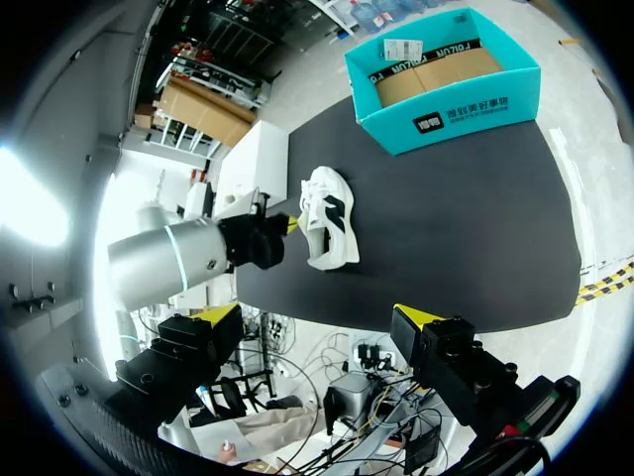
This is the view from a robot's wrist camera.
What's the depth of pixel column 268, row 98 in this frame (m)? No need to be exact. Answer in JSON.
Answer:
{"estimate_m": 3.07}
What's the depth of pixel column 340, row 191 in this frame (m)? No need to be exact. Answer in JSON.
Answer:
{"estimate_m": 0.51}
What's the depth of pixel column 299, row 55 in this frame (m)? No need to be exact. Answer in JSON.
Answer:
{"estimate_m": 2.70}
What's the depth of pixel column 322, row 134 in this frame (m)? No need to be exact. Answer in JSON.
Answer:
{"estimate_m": 0.66}
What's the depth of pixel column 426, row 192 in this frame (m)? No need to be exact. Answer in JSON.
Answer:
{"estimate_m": 0.40}
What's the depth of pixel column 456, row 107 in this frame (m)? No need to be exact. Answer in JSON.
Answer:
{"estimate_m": 0.27}
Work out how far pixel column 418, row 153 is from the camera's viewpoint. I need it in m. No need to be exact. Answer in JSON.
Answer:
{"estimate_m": 0.42}
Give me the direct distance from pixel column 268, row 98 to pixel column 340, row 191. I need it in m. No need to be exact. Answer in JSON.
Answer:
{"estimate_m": 3.55}
